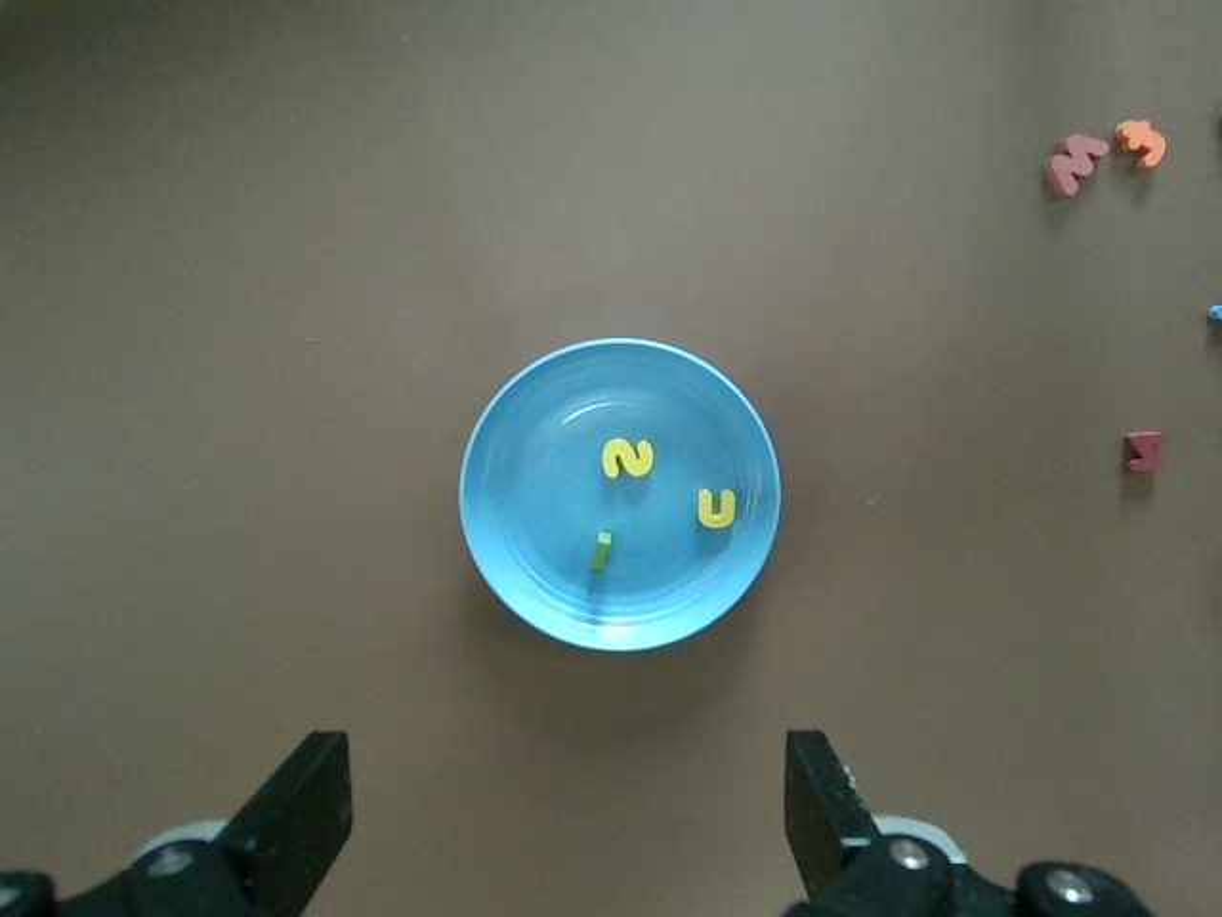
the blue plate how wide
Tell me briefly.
Around 196 mm, I'd say.
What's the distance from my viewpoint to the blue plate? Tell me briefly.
About 474 mm from the camera.
